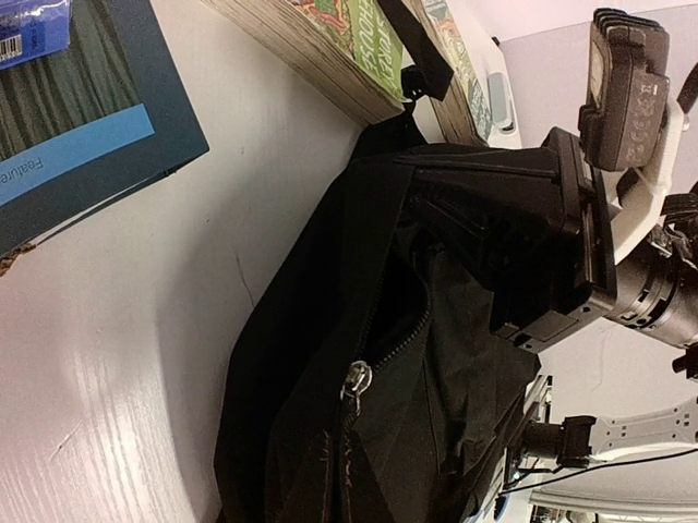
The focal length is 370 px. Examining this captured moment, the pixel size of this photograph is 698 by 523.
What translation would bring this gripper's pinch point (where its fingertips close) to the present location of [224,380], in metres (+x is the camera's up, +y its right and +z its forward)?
(-0.007, -0.054, 0.067)

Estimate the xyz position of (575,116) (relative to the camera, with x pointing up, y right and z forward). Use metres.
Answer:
(0.284, 0.481, 0.618)

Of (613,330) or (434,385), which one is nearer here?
(434,385)

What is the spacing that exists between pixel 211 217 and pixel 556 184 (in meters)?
0.155

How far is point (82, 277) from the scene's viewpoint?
11.7cm

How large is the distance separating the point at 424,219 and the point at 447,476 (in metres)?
0.254

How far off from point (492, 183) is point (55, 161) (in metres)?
0.158

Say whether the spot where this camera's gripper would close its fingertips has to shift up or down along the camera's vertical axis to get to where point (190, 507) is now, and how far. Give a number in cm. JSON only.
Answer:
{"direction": "down", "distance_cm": 6.6}

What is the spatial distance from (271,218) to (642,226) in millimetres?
181

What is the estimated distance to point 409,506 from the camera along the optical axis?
247 mm

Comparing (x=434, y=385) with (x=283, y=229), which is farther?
(x=434, y=385)

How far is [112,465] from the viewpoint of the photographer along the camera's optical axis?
0.115 meters

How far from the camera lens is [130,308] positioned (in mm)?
131

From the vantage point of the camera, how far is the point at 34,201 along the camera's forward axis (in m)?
0.075

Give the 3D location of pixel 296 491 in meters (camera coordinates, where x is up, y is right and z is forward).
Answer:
(-0.048, -0.009, 0.064)

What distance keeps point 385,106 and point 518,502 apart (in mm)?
767

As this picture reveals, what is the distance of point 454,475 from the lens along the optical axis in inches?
11.62

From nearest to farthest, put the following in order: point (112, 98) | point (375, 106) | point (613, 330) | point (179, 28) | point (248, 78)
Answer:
point (112, 98), point (179, 28), point (248, 78), point (375, 106), point (613, 330)

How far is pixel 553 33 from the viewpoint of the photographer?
0.622m

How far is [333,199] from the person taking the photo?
212 millimetres

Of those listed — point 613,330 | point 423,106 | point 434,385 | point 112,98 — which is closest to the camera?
point 112,98

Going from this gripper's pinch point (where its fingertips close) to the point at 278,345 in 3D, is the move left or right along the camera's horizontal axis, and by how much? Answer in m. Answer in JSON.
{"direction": "left", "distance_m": 0.028}

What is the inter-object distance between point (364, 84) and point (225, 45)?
0.290 feet

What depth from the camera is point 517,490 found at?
1.787 ft

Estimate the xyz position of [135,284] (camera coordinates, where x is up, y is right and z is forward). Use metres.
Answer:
(-0.012, -0.082, 0.134)

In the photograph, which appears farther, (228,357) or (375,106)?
(375,106)

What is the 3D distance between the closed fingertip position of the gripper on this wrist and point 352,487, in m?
0.029
